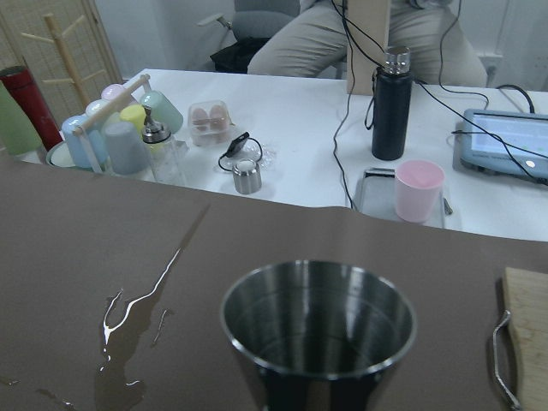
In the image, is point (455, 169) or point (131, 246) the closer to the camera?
point (131, 246)

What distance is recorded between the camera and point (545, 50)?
2.063 m

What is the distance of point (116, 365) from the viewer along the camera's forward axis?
0.445 metres

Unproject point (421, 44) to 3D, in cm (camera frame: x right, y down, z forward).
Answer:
(43.6, -48.5, 117.8)

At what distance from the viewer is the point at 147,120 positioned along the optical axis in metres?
0.707

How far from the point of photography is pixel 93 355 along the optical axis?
457 millimetres

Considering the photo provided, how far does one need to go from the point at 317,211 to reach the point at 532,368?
326mm

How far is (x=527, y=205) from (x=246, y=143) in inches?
23.20

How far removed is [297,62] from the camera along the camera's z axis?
4.291ft

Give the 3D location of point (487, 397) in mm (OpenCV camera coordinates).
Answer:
(207, 184, 385)

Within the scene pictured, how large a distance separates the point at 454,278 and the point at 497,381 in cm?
13.1

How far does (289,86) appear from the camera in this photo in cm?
118.8

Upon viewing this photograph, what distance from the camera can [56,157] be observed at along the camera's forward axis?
0.897 m

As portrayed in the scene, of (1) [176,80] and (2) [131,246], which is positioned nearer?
(2) [131,246]

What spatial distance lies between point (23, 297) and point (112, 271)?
0.118m

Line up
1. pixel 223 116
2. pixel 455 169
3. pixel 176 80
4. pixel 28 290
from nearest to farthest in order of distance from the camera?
pixel 28 290 → pixel 455 169 → pixel 223 116 → pixel 176 80

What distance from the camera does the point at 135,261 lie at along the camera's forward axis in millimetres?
564

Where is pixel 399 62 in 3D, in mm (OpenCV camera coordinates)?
(233, -272, 743)

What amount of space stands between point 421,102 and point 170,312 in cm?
86.3

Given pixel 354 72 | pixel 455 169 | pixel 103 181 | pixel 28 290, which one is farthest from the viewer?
pixel 354 72

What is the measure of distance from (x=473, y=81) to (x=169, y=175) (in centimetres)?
89.5

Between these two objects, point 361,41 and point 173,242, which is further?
point 361,41

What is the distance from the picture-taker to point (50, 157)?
0.894m
